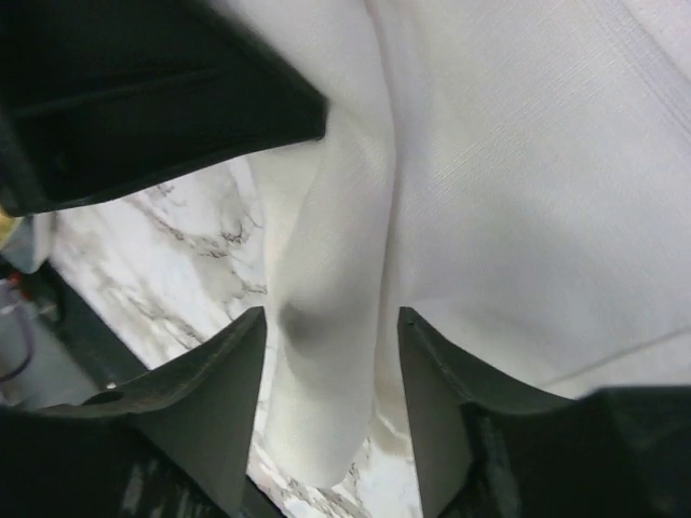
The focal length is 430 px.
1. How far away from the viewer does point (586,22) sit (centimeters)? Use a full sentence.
In camera coordinates, point (586,22) has a depth of 10.7 cm.
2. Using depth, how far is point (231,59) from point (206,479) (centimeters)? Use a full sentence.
Point (231,59) and point (206,479) sit about 10.1 cm from each other.
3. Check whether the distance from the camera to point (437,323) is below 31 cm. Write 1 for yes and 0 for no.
1
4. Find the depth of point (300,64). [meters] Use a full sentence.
The estimated depth of point (300,64) from the camera is 0.126 m.
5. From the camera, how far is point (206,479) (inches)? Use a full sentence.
From the lens, point (206,479) is about 3.3 in away.
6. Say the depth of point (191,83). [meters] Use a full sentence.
The distance between the lens and point (191,83) is 0.110 m.
